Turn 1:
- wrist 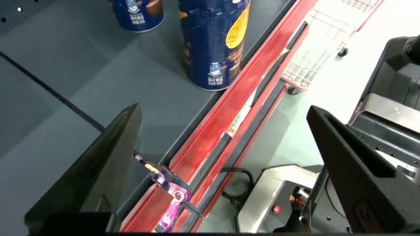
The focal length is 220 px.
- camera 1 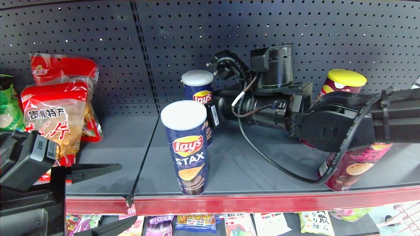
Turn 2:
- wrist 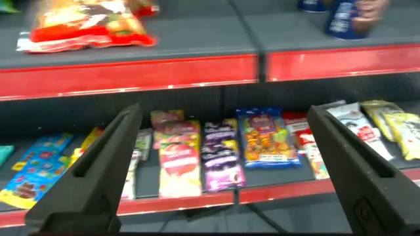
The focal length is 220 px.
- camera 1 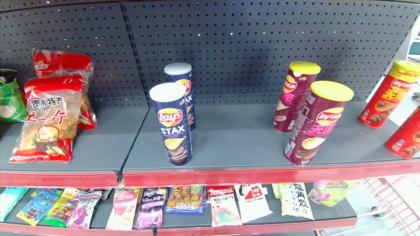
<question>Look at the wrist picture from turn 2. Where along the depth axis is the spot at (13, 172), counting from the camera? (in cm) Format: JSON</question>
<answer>{"answer_cm": 64.1}</answer>
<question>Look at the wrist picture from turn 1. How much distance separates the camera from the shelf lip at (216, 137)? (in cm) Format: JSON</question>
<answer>{"answer_cm": 26.1}</answer>
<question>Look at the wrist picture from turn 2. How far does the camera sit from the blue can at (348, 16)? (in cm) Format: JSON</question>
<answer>{"answer_cm": 29.5}</answer>
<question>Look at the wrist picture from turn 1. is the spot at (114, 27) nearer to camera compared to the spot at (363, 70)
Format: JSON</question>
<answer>{"answer": true}</answer>
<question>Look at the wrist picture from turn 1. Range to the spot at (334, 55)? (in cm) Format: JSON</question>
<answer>{"answer_cm": 141.7}</answer>
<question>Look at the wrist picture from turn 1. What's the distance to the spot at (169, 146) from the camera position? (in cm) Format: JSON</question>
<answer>{"answer_cm": 22.7}</answer>
